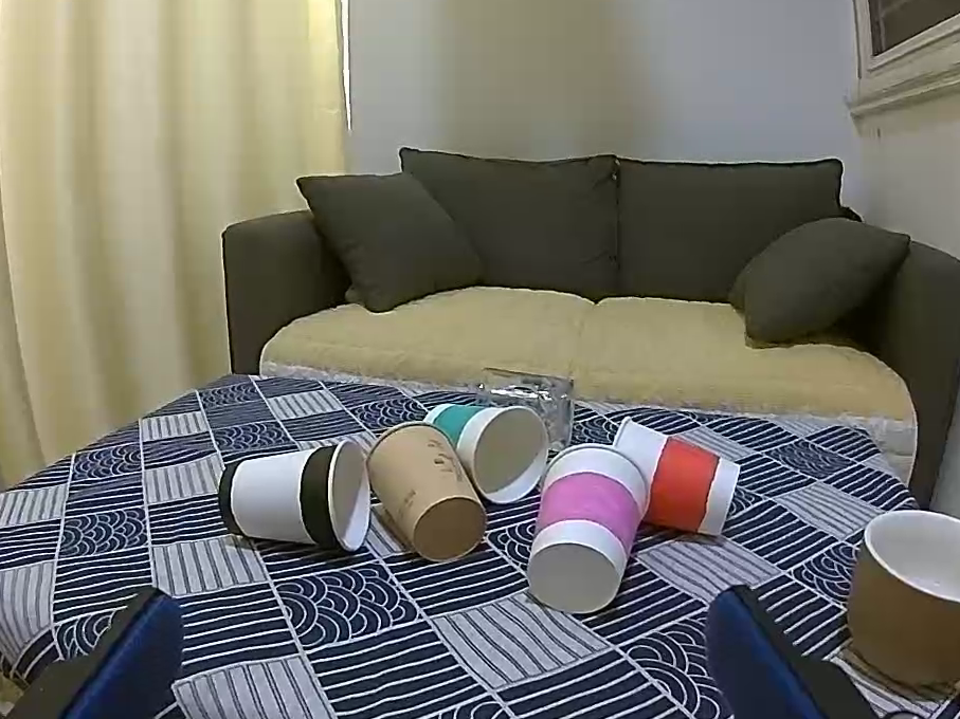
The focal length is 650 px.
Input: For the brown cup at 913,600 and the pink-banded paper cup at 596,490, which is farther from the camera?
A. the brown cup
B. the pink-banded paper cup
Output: B
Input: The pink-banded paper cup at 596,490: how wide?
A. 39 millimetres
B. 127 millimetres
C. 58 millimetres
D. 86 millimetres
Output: C
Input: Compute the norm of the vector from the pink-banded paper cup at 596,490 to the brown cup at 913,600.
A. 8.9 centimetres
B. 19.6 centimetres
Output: B
